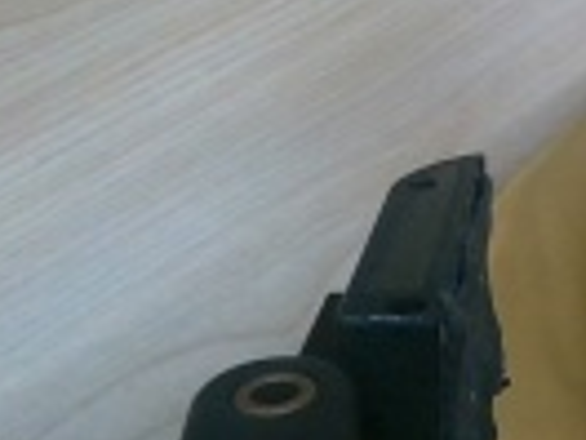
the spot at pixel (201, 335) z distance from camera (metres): 0.235
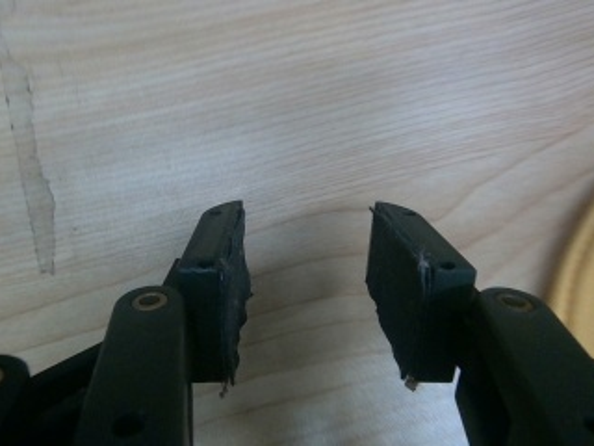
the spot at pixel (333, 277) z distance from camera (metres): 0.124
